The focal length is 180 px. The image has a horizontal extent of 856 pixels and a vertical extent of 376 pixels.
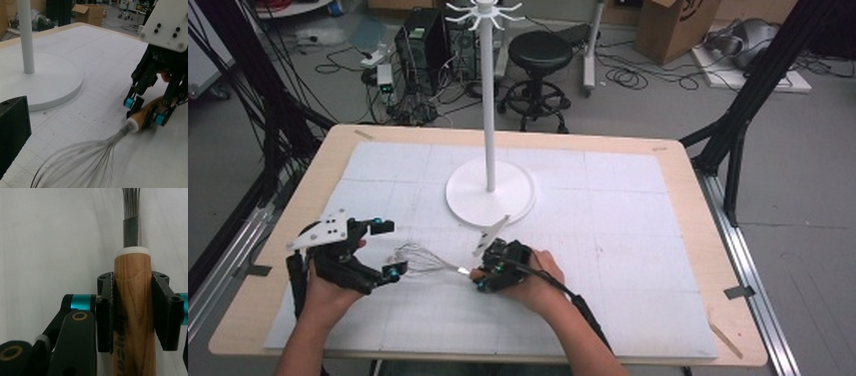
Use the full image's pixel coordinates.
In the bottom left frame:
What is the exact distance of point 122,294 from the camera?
8.0cm

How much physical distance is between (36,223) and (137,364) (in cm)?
12.1

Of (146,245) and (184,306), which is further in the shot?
(146,245)

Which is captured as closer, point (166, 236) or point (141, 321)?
point (141, 321)

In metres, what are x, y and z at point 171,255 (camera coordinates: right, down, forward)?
(0.051, -0.018, 0.115)

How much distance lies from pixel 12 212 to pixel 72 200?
0.05 meters

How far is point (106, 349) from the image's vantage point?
0.232ft

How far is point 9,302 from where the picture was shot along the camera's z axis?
4.92 inches

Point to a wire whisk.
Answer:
(134, 317)

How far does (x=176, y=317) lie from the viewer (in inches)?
2.48

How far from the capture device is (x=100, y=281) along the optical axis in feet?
0.29

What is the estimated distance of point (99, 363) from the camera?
0.10 meters

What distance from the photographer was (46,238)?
0.14m

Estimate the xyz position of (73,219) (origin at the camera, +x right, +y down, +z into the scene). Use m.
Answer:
(-0.015, -0.047, 0.136)

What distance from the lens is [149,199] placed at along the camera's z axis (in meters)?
0.13

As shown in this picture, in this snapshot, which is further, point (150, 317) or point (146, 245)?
point (146, 245)

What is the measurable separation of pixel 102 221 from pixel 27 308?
0.08 meters

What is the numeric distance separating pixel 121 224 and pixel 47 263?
2.35 inches
